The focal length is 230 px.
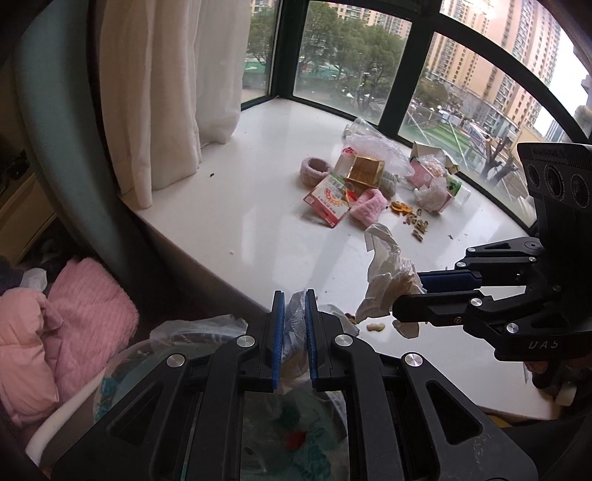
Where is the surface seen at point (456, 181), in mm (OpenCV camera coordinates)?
(493, -181, 548)

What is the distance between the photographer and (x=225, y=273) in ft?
1.120

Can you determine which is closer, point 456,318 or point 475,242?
point 456,318

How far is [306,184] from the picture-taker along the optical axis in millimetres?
501

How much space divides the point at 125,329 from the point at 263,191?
41.4 centimetres

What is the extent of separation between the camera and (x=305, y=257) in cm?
38.3

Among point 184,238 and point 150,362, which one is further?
point 184,238

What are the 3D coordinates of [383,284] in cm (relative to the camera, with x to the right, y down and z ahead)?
(4.8, 2.3, 11.3)

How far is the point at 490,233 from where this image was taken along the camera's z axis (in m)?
0.533

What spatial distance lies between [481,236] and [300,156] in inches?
23.25

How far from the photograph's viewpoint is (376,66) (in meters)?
0.618

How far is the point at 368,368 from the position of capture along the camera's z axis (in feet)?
0.208

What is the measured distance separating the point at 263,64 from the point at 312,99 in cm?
26.2

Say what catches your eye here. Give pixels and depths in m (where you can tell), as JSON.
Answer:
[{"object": "red carton", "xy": [328, 200], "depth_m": 0.450}, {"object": "bag-lined bin", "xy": [196, 329], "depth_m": 0.188}, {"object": "white window sill", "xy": [241, 192]}, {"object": "gold box", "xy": [365, 170], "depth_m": 0.494}, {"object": "pink sock", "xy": [368, 213], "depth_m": 0.431}, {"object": "pink fabric ring", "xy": [315, 170]}]

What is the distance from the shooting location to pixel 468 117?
55.2 cm

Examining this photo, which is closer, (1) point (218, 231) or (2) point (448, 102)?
(1) point (218, 231)

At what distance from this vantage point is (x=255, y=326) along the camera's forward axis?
0.302 feet

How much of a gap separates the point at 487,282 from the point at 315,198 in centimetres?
35.6
